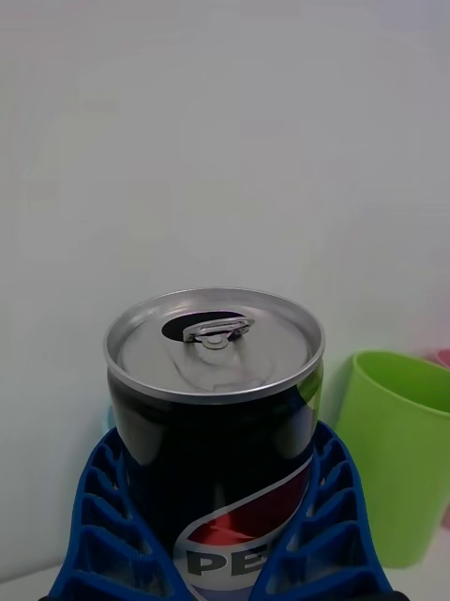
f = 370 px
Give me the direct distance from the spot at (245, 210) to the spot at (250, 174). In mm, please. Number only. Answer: 34
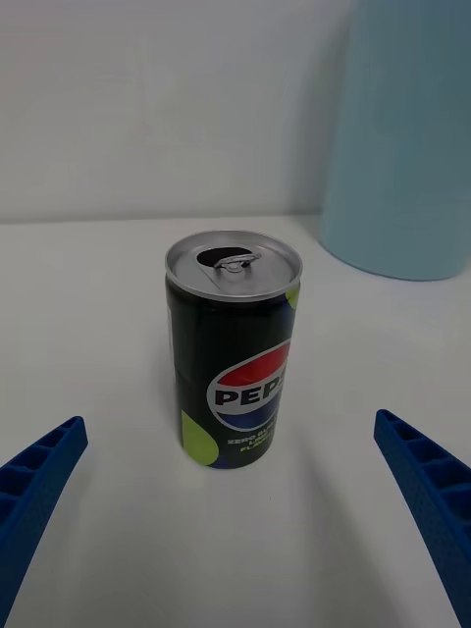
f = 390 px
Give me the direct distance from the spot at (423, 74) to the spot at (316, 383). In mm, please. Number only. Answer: 222
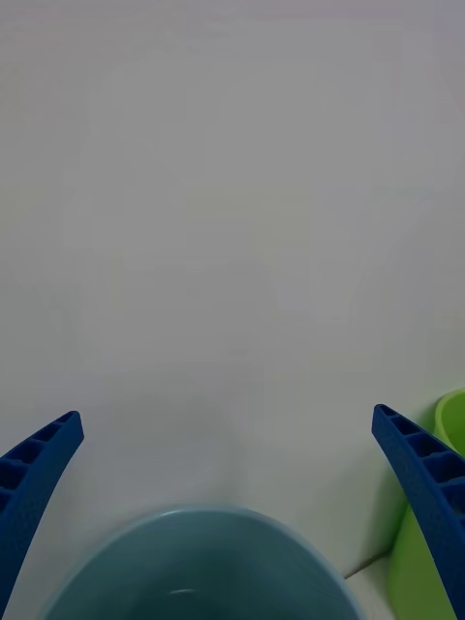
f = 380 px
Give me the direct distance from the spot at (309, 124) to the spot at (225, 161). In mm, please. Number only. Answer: 50
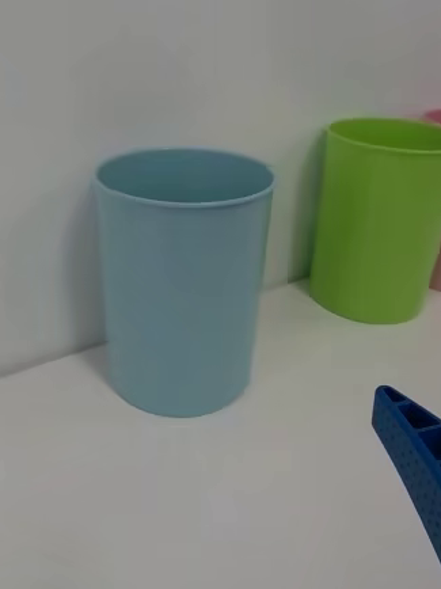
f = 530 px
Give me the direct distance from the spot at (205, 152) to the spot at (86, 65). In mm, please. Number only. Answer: 143
